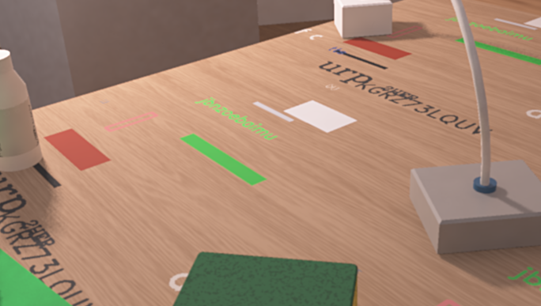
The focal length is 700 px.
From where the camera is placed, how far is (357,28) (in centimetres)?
89.9

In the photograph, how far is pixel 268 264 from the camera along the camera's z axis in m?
0.428

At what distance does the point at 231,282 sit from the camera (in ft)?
1.360

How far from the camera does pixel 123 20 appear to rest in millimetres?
1739

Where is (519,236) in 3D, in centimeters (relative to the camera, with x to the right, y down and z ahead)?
(17.1, 5.7, 48.5)

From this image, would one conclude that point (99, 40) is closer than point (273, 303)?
No

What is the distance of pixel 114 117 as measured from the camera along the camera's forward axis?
72.6cm

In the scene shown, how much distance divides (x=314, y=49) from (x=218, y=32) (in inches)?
42.66

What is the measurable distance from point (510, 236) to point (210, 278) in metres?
0.212

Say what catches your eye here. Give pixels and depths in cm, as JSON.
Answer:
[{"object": "bottle", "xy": [5, 113], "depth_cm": 60.8}]

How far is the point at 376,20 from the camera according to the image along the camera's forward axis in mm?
896

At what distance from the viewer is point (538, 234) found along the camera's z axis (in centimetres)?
48.6

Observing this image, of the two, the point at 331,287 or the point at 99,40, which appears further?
the point at 99,40

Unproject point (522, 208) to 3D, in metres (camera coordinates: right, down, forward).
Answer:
(0.173, 0.038, 0.485)

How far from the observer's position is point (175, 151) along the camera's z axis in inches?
25.62

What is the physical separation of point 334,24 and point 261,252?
0.523m

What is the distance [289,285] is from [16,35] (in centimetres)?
177.8
